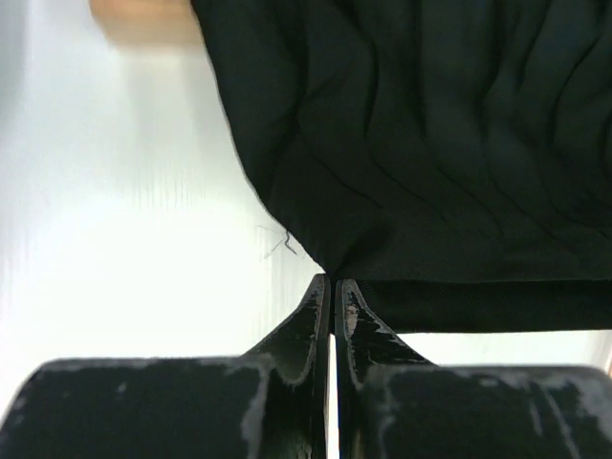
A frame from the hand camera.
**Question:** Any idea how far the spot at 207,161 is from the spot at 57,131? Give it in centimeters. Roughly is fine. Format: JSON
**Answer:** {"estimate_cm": 10}

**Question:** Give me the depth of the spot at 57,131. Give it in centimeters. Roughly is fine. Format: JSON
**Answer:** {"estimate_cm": 29}

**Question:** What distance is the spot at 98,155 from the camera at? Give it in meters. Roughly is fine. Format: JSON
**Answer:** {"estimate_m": 0.29}

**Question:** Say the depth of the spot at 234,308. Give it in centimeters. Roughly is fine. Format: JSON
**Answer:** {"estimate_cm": 31}

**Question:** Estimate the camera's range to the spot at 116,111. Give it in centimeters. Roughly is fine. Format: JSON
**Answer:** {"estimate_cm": 29}

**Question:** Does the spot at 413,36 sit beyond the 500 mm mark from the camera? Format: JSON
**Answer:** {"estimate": false}

